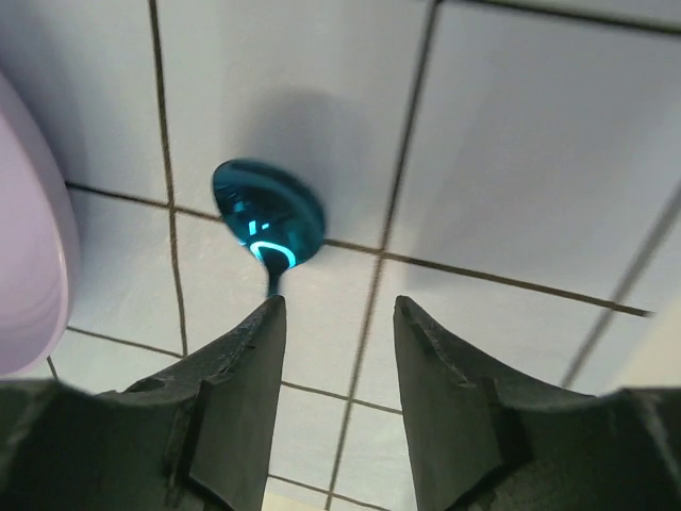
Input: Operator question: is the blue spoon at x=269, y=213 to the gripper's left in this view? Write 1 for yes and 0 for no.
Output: 1
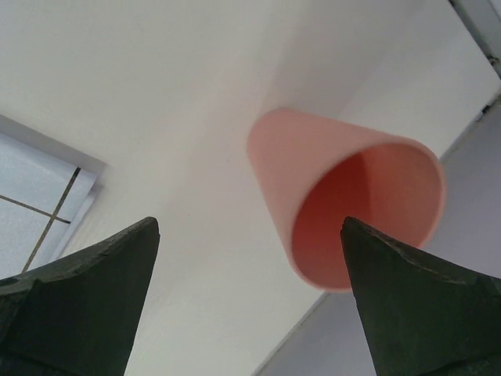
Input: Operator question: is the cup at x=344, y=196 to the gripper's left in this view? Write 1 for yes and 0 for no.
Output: 0
